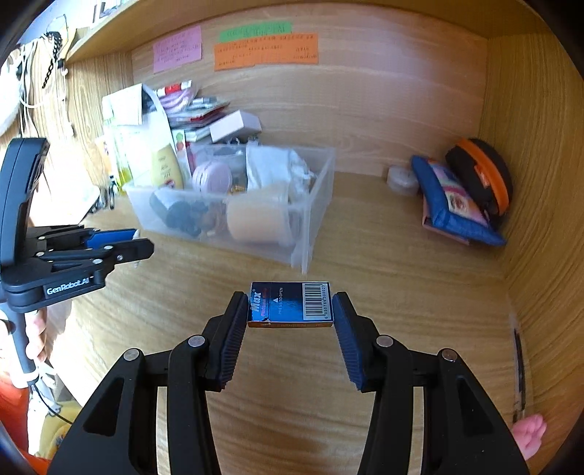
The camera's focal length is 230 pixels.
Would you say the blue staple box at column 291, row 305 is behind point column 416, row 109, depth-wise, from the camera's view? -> No.
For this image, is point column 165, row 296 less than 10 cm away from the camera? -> No.
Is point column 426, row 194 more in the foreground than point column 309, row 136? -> Yes.
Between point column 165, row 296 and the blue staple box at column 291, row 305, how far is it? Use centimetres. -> 15.1 cm.
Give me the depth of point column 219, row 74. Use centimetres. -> 34.6 cm.
